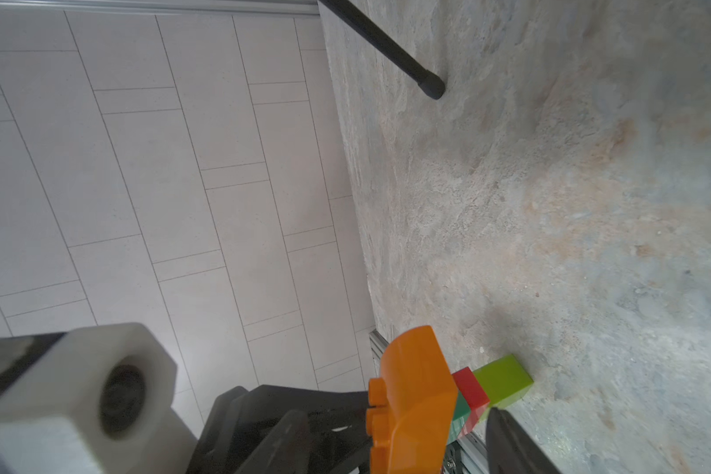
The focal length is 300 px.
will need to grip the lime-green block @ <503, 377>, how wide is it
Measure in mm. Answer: Just about 45 mm.
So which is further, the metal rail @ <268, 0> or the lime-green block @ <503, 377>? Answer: The metal rail is deeper.
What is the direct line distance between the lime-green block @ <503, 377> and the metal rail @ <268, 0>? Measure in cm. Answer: About 76.3 cm.
